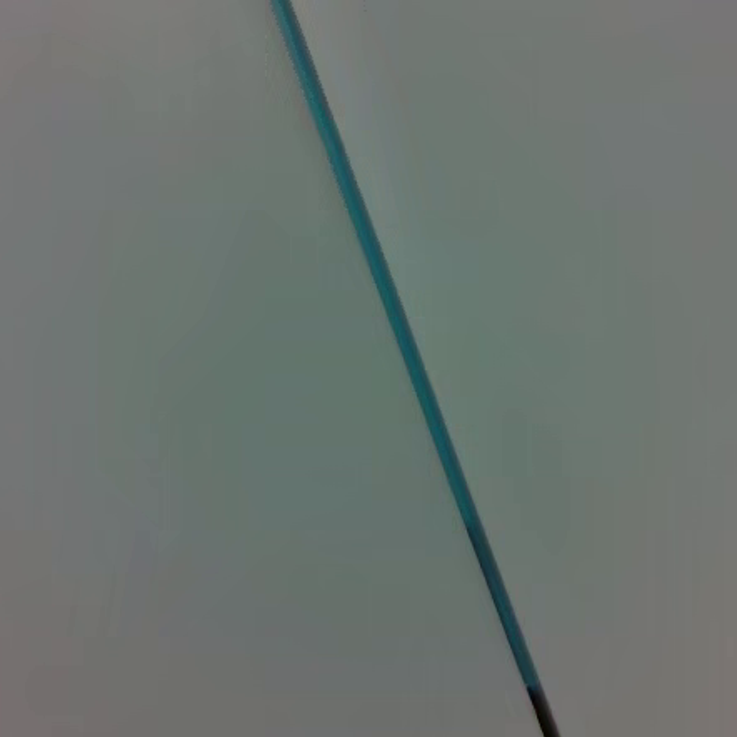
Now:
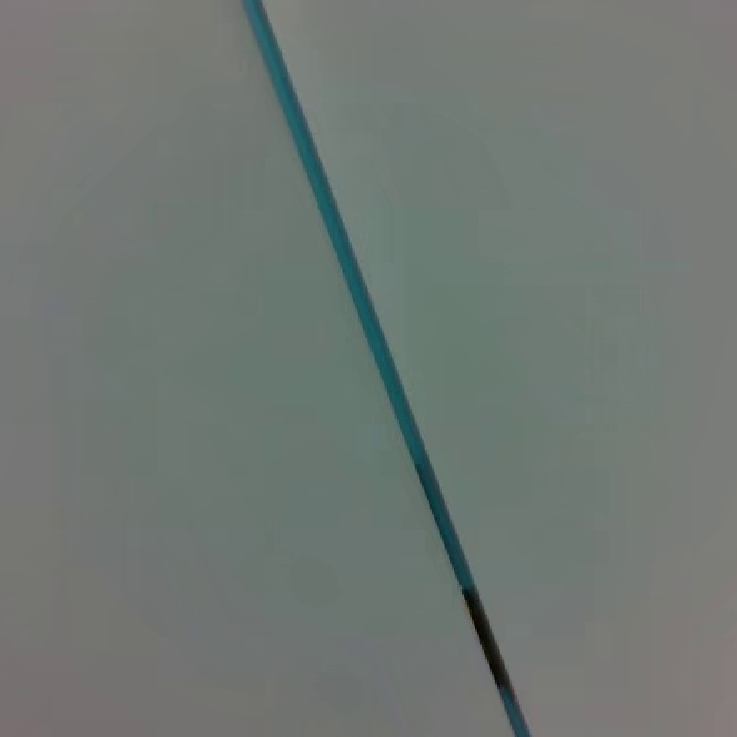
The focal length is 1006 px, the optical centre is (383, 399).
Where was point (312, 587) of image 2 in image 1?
[238, 493]
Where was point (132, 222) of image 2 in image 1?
[37, 101]
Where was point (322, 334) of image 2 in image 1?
[245, 226]
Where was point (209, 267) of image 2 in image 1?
[122, 152]
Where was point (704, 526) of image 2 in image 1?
[642, 429]
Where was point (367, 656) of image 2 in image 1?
[296, 564]
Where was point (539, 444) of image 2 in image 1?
[473, 345]
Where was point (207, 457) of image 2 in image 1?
[124, 357]
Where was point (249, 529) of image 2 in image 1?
[170, 432]
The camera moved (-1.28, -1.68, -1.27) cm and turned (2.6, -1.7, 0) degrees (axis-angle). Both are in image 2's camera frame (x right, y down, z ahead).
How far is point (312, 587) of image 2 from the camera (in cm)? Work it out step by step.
In image 1: (238, 493)
Lens distortion: small
Without the rotation = (238, 493) rotated by (-2.6, 1.7, 0) degrees = (268, 539)
Shift in y = 539 - 587 = -48 px
Pixels from centre = 539 - 399 = 140 px
Depth = (focal length · move down - pixels from centre · move ahead) / shift = (1006 · (-1.68) - 140 · (-1.27)) / (-48) = (-1690.08 - (-177.8)) / (-48) = -1512.28 / (-48) = 31.5 cm
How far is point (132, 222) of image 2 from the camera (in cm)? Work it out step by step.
In image 1: (37, 101)
Lens distortion: small
Without the rotation = (37, 101) rotated by (-2.6, 1.7, 0) degrees = (74, 153)
Shift in y = 153 - 222 = -69 px
Pixels from centre = 153 - 399 = -246 px
Depth = (focal length · move down - pixels from centre · move ahead) / shift = (1006 · (-1.68) - (-246) · (-1.27)) / (-69) = (-1690.08 - 312.42) / (-69) = -2002.5 / (-69) = 29.0 cm
